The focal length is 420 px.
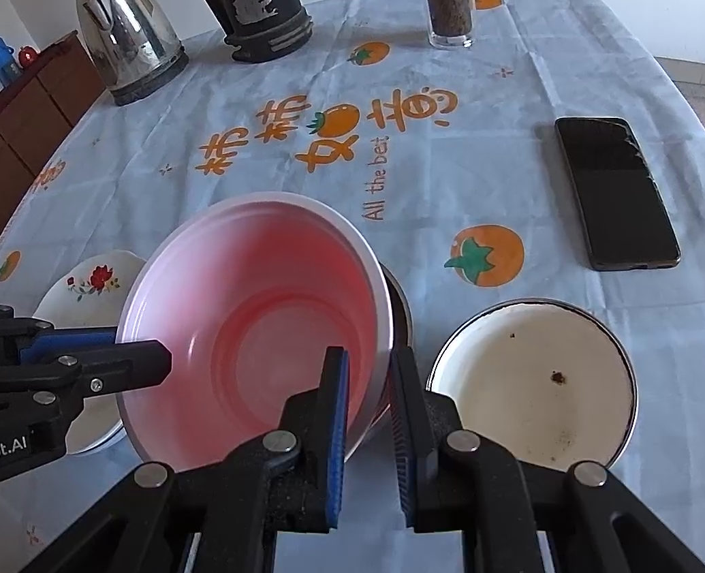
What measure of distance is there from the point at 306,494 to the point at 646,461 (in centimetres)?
21.7

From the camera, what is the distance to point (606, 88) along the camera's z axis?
34.5 centimetres

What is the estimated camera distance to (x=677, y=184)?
0.266 meters

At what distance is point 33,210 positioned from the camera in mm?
507

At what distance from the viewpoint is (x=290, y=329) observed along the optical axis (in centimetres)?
18.8

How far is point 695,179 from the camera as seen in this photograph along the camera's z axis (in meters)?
0.262

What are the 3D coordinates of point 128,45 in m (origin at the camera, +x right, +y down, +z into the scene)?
(-0.379, -0.391, 0.538)

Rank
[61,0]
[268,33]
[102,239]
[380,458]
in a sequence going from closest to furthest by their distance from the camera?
[380,458], [102,239], [268,33], [61,0]

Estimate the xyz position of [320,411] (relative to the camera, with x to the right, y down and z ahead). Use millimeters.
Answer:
(-7, 29, 94)

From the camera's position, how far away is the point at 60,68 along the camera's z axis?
1734 millimetres

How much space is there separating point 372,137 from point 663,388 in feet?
1.062

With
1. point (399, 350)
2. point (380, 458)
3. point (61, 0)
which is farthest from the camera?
point (61, 0)

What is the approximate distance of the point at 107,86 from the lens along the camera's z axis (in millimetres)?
592

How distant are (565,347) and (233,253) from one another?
0.606 ft

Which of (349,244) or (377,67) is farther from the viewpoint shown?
(377,67)

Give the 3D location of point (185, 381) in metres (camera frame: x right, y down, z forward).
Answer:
(-0.074, 0.043, 0.173)

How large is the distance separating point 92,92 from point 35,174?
0.685 metres

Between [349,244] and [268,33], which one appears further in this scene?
[268,33]

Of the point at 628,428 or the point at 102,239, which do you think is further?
the point at 102,239

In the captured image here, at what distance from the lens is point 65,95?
5.982ft

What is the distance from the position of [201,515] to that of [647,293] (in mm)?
283

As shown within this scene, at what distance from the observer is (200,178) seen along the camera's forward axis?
41.1 centimetres
